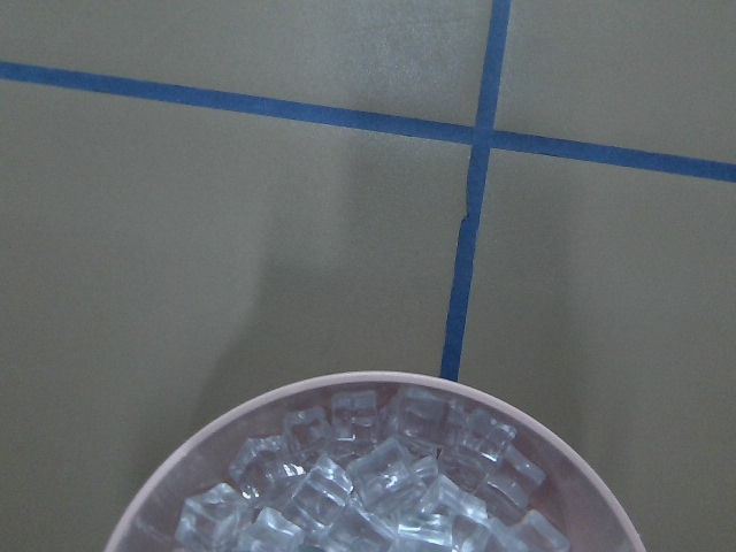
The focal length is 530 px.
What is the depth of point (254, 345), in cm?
28.3
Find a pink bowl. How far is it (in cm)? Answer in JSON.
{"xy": [573, 497], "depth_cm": 21.2}
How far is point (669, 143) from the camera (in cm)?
28.9
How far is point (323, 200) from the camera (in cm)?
28.8
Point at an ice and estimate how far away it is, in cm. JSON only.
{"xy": [271, 534], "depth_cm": 22.7}
